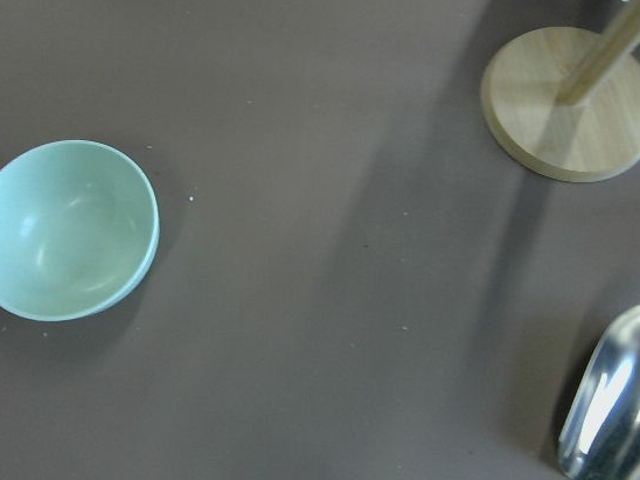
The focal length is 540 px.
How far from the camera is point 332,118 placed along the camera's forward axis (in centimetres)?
47.1

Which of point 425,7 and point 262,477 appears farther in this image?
point 425,7

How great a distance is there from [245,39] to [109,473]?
1.239 ft

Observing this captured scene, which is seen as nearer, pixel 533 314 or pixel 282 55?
pixel 533 314

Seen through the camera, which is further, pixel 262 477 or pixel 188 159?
pixel 188 159

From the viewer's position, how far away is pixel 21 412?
1.304 ft

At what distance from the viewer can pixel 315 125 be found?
469 mm

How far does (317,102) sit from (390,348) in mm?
221

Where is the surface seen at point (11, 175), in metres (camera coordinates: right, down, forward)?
(-0.236, -0.049, 0.407)

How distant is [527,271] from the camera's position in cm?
43.1

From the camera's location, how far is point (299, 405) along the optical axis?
0.400 meters

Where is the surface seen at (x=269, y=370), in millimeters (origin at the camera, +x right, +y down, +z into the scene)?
(-38, 98, 407)

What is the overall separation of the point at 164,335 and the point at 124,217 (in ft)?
0.341

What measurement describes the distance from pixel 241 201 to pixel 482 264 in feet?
0.664

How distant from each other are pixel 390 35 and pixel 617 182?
236 millimetres

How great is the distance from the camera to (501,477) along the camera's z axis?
15.22 inches

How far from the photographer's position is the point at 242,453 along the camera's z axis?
390 mm

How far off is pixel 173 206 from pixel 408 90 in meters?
0.229

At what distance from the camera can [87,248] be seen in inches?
17.13

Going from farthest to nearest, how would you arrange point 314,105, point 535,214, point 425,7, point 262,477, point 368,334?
point 425,7 → point 314,105 → point 535,214 → point 368,334 → point 262,477

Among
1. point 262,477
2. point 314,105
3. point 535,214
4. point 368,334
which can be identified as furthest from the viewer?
point 314,105

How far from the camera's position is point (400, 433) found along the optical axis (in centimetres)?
39.5

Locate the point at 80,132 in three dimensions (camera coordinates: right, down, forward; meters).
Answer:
(-0.211, -0.094, 0.468)
